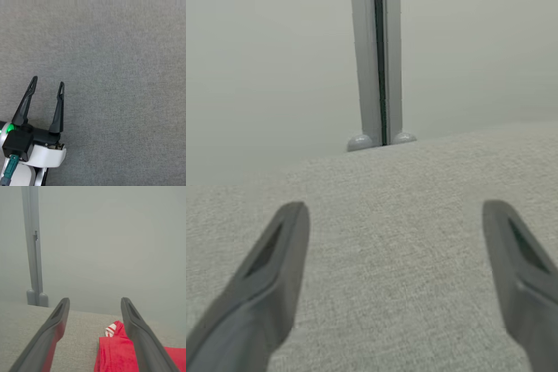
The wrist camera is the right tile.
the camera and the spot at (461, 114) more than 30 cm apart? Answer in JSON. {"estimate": true}
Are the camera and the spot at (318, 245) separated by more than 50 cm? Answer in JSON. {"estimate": false}
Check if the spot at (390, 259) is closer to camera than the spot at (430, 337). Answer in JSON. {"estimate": false}
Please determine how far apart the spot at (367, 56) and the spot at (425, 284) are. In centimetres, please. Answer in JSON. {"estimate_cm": 48.8}
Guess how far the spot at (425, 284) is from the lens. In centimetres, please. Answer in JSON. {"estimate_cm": 20.1}
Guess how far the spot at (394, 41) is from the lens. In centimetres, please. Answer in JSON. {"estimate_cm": 61.6}
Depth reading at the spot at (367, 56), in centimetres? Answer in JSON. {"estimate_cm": 63.0}
